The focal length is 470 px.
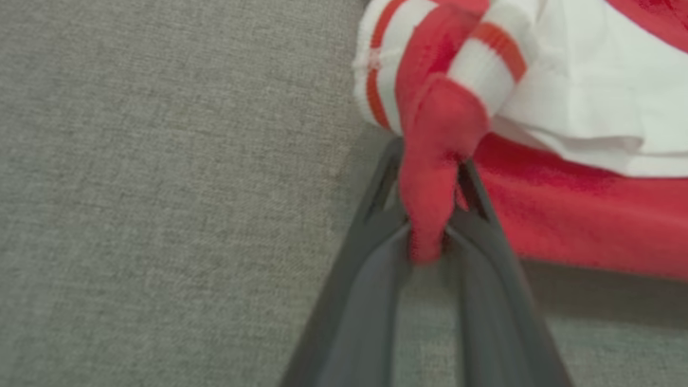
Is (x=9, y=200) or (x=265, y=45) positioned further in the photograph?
(x=265, y=45)

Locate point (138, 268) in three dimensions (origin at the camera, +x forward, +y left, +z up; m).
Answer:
(0.131, 0.052, -0.019)

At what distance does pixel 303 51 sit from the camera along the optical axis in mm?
178

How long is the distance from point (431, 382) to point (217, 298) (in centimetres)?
6.1

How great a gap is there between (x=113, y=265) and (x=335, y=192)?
62 millimetres

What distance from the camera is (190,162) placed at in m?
0.147

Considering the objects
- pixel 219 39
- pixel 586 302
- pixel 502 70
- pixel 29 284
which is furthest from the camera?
pixel 219 39

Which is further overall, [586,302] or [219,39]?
[219,39]

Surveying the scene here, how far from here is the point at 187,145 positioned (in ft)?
0.491

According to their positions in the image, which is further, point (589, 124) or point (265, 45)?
point (265, 45)

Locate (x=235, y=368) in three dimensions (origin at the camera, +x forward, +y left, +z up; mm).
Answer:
(124, 26, -42)

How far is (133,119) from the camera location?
15.1 centimetres

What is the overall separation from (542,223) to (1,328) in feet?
0.441

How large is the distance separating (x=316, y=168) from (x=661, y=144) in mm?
113

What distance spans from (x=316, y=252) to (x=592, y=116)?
83mm

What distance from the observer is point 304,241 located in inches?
5.54

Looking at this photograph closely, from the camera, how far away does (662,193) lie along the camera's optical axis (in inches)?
5.22

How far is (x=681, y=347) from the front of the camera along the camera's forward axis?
0.144 meters

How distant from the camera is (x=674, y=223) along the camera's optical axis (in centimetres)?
12.4

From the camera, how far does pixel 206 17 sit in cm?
17.9

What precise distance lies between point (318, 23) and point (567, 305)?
0.140m

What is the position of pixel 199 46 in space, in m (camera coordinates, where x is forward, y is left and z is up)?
(0.170, 0.052, 0.053)

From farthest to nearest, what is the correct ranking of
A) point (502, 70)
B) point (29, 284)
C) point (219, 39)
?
point (219, 39), point (29, 284), point (502, 70)
